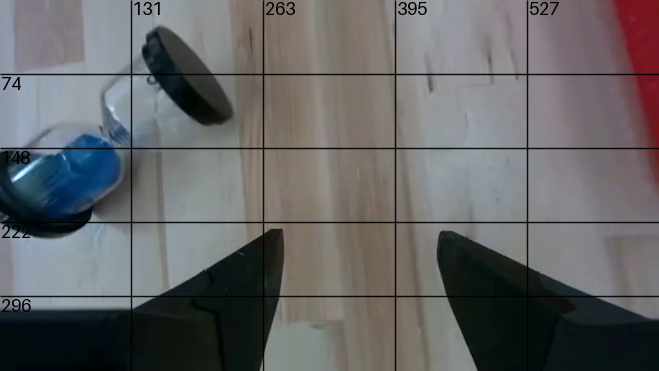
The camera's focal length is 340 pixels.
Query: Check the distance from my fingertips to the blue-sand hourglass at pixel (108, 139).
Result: 12.8 cm
